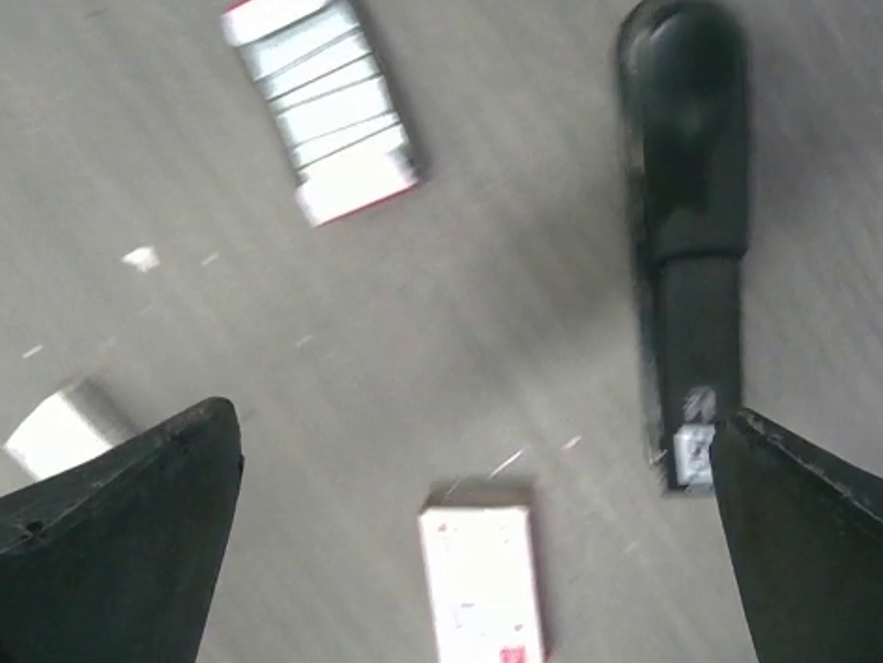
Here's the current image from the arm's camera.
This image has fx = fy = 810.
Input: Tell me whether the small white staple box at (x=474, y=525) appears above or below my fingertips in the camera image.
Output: below
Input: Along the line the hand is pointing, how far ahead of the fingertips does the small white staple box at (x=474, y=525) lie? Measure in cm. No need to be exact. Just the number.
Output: 4
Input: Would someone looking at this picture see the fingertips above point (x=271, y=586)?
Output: yes
